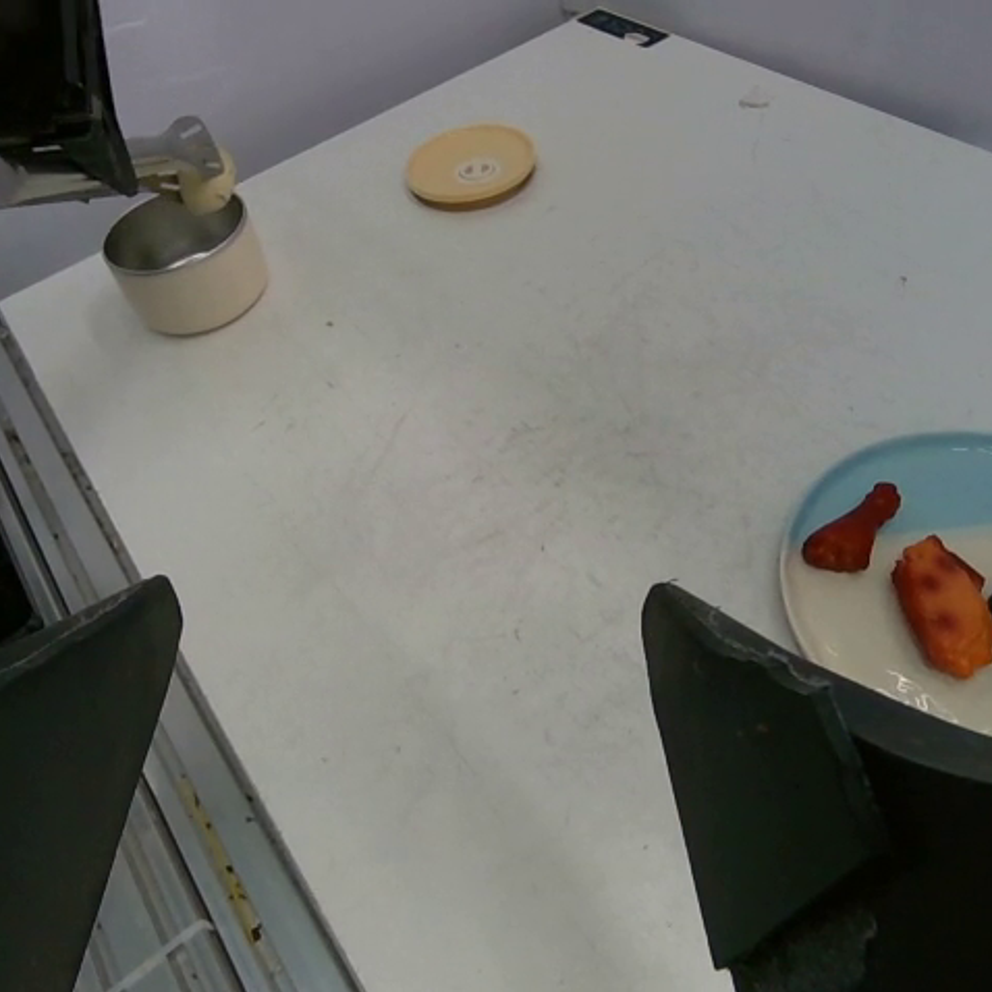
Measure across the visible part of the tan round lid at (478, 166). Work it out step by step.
True size ≈ 11.4 cm
Edges: (407, 166), (534, 166)
Size in the image = 534 − 407 = 127 px
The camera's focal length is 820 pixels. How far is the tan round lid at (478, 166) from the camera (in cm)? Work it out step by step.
Distance = focal length × true size ÷ size in the image = 820 × 11.4 ÷ 127 = 73.6 cm
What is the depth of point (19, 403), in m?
0.652
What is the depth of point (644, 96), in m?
0.755
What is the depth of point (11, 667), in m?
0.098
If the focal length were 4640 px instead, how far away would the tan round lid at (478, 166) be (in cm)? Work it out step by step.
Distance = focal length × true size ÷ size in the image = 4640 × 11.4 ÷ 127 = 416.5 cm
